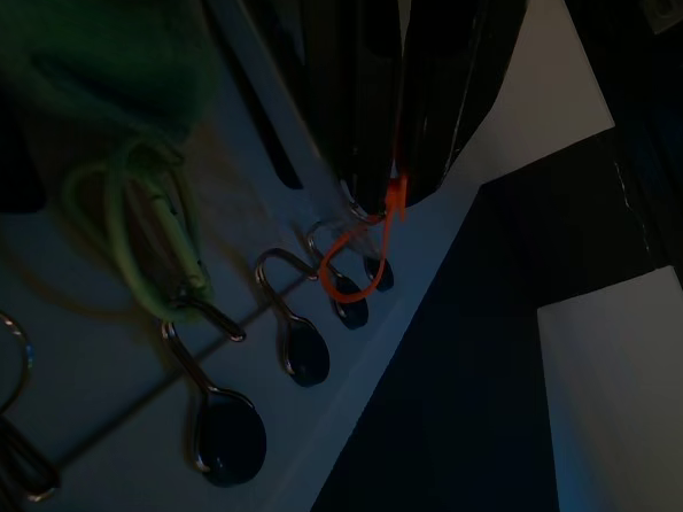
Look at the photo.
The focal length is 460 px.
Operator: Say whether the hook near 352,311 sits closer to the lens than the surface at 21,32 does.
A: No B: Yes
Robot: A
